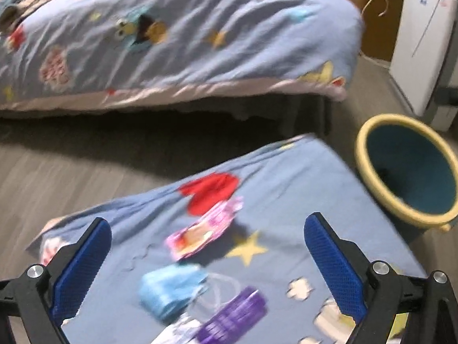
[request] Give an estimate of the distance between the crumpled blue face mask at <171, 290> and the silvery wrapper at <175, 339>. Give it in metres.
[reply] 0.064
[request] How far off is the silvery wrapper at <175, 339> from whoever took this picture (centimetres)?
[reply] 21.8
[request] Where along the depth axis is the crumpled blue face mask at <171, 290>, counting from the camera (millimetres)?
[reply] 247
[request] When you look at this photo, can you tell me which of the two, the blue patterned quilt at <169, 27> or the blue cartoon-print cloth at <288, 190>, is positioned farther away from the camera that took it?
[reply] blue patterned quilt
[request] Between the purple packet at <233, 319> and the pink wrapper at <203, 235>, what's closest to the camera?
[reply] purple packet
